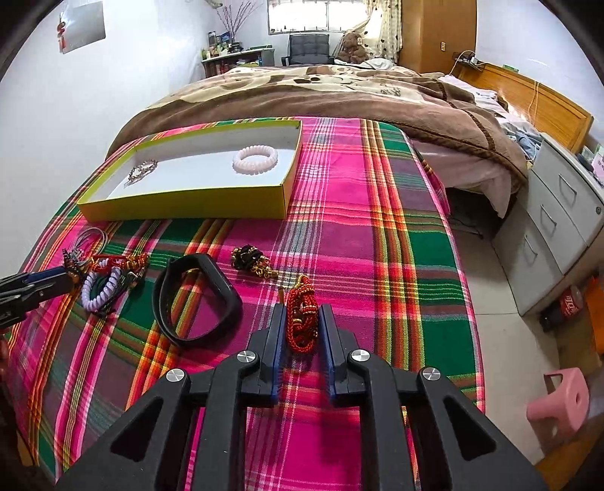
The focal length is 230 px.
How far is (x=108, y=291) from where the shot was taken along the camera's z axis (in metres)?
0.135

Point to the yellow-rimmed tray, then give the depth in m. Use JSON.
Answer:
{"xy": [181, 210], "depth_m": 0.187}

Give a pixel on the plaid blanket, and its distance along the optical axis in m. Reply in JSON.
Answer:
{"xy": [377, 241], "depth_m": 0.167}

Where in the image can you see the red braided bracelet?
(301,317)

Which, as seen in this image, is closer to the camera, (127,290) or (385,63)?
(127,290)

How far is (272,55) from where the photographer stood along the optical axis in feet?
6.439

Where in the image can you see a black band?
(196,298)

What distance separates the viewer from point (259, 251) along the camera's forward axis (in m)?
0.152

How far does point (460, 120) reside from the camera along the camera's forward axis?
562 mm

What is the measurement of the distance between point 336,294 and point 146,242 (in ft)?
0.566

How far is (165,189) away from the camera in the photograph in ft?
0.764

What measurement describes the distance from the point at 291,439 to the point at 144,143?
412 mm

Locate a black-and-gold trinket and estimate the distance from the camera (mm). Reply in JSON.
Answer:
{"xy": [248, 259], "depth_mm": 149}

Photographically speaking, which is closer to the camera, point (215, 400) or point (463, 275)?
point (215, 400)

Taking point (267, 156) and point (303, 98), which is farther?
point (303, 98)

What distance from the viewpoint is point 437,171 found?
22.98 inches

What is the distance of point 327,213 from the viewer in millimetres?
189

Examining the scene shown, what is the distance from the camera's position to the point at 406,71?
1019mm

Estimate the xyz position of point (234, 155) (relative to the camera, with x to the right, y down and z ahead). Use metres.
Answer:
(-0.082, -0.122, 0.264)

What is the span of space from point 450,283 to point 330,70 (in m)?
1.392

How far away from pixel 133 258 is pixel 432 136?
2.414 feet

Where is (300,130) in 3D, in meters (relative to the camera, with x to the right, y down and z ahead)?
(0.001, -0.144, 0.246)

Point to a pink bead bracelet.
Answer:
(256, 159)
